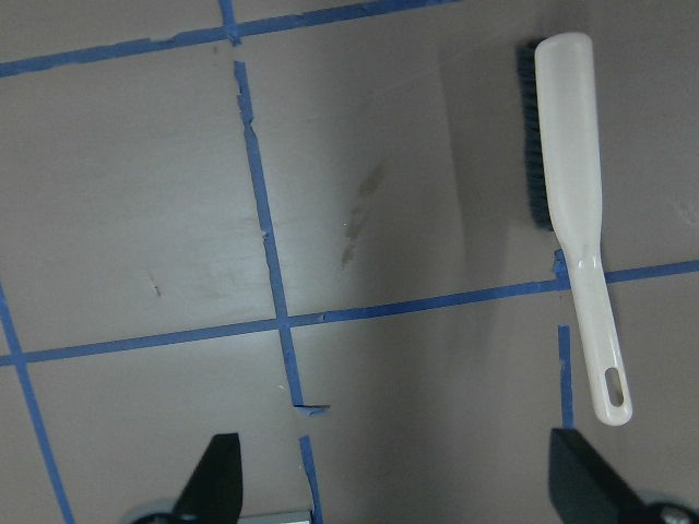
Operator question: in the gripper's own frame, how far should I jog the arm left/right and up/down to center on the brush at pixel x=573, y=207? right: 14.2 centimeters, up: 7.4 centimeters
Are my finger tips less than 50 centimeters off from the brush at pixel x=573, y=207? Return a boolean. true
